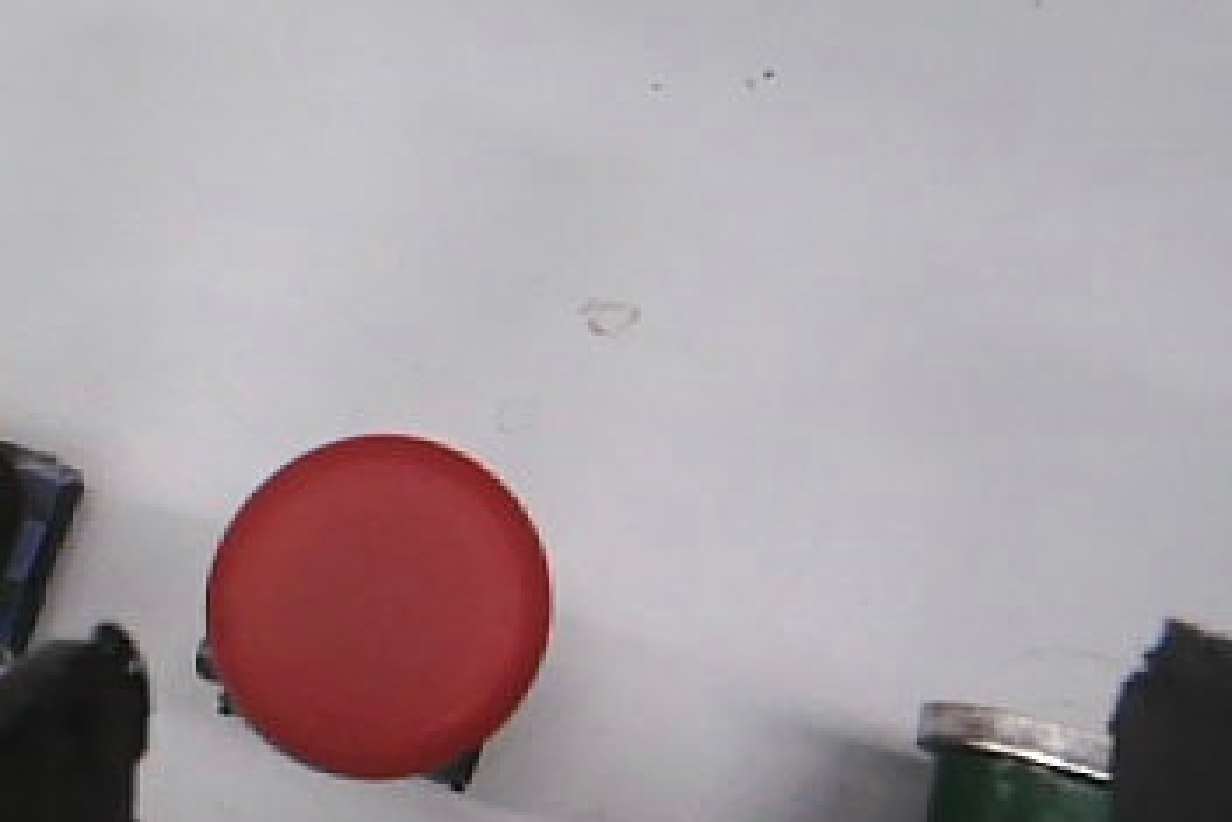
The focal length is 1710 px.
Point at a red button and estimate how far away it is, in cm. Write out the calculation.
Location: (383, 575)
Edge pixels: (378, 438), (378, 778)
Apparent size = 778 - 438 = 340 px
Actual size ≈ 3.8 cm
Depth = focal length × actual size / apparent size = 1710 × 3.8 / 340 = 19.1 cm
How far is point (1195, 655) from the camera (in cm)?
11.1
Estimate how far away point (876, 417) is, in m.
0.287
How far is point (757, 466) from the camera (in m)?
0.282
